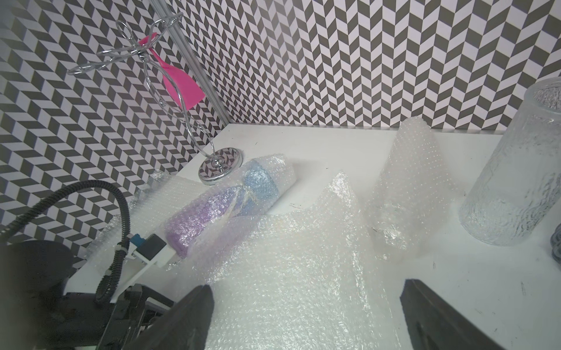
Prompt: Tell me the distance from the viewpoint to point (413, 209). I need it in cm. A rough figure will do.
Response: 28 cm

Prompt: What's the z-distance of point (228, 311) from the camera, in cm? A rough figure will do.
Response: 32 cm

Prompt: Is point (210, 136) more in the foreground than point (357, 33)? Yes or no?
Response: no

